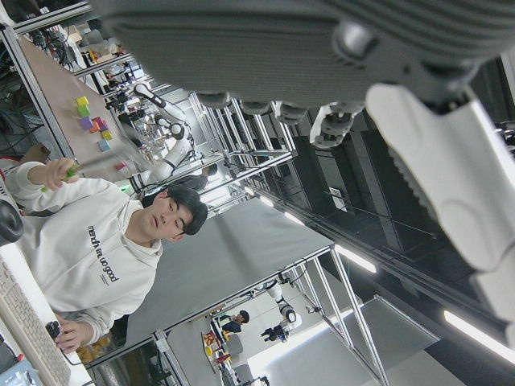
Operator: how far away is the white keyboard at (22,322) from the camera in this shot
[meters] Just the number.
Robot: 0.875
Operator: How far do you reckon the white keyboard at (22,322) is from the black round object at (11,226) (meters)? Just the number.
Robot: 0.403
